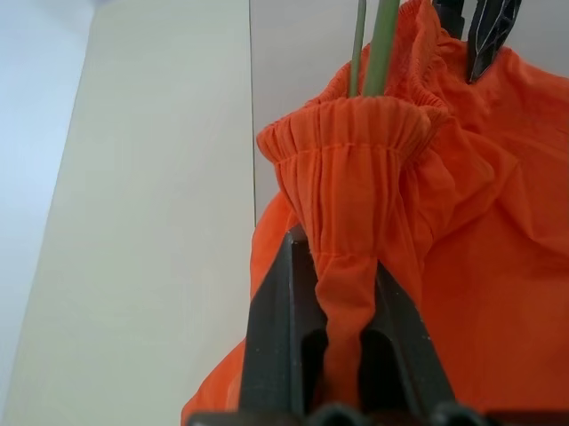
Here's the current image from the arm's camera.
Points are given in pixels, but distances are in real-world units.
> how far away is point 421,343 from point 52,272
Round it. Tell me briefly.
approx 56 centimeters
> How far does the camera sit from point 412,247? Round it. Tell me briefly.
11 centimeters or so.
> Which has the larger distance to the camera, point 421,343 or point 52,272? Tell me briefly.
Point 52,272 is the more distant one.
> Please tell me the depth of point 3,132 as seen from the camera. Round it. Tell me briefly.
About 52 centimeters from the camera.
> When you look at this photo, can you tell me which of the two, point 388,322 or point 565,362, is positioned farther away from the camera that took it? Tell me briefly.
Point 565,362, by depth.
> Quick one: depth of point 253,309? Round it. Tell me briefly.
Depth: 7 centimeters.
